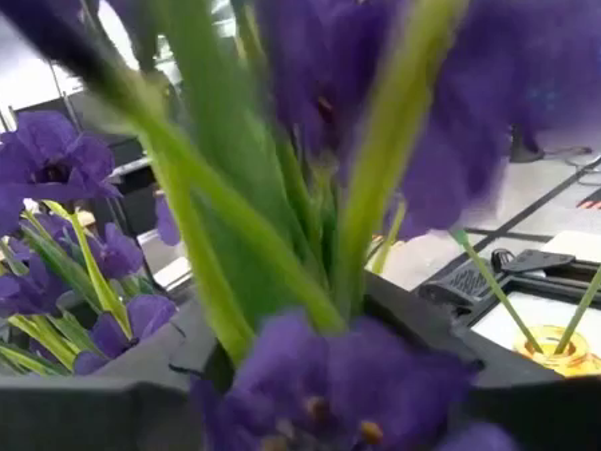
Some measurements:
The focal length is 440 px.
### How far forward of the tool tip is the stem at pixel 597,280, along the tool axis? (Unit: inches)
around 6.0 in

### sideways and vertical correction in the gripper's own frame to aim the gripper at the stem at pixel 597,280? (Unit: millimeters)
right: 211 mm and down: 78 mm

